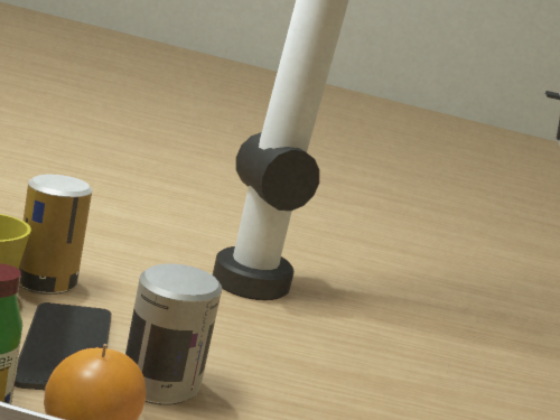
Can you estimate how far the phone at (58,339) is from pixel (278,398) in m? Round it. about 0.22 m
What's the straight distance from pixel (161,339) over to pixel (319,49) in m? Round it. about 0.40 m
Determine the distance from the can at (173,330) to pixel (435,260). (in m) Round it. about 0.71 m
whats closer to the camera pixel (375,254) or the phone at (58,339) the phone at (58,339)
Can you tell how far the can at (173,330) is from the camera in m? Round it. about 0.61 m
